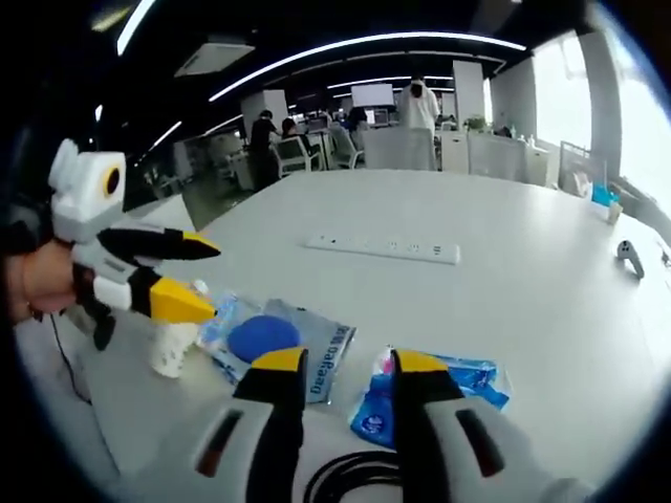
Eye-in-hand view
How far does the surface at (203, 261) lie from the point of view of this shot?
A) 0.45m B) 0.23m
A) 0.45m
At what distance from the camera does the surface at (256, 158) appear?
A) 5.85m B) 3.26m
B) 3.26m
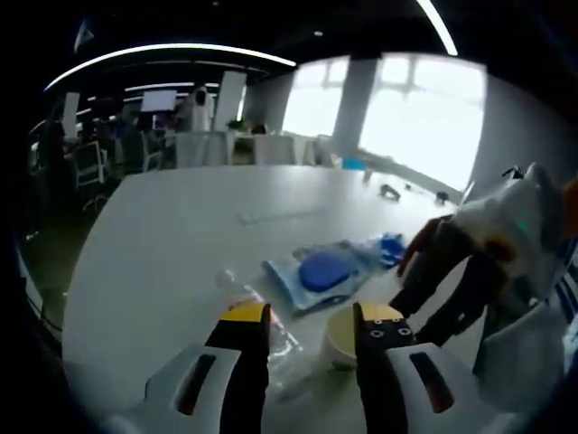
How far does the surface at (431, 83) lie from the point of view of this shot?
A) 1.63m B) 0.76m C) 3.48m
A) 1.63m
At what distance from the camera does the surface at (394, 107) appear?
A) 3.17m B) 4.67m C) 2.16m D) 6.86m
C) 2.16m
